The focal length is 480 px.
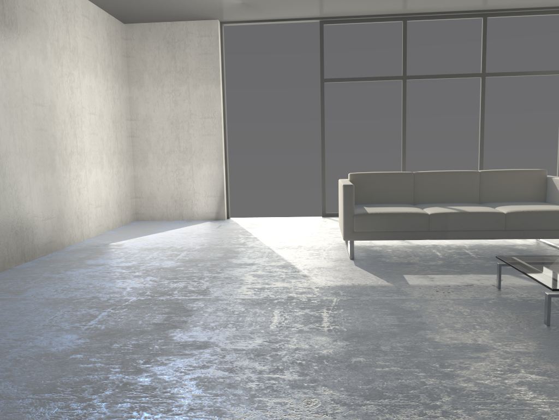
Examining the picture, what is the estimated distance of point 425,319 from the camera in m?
2.45

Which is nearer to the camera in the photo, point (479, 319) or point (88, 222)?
point (479, 319)

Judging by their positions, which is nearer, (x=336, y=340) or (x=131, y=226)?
(x=336, y=340)

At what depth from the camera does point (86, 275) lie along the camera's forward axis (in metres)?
3.50

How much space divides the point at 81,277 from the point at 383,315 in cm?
217

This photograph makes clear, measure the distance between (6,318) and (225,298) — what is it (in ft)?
3.87

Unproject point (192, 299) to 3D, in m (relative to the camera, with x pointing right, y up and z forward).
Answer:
(-0.51, -0.53, 2.86)

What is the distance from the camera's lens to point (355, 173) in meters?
4.33

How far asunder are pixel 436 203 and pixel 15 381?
11.5ft

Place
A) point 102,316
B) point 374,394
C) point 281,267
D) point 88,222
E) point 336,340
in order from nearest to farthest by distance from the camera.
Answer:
1. point 374,394
2. point 336,340
3. point 102,316
4. point 281,267
5. point 88,222

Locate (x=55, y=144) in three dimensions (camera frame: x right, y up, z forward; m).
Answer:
(-2.06, 0.61, 4.45)

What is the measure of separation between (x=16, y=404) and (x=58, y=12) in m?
3.98

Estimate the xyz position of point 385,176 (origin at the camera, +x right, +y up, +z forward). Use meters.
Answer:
(0.94, 0.30, 4.30)

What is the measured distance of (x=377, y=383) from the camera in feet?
5.86

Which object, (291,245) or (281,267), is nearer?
(281,267)

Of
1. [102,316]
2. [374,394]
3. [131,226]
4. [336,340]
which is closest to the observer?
[374,394]

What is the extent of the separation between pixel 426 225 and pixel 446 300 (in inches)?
42.5

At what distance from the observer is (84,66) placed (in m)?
5.03

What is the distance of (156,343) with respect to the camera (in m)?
2.21

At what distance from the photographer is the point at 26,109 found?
402 centimetres

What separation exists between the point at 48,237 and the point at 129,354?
8.76 ft

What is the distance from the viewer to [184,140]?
6.20 metres

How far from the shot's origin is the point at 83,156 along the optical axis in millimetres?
4989
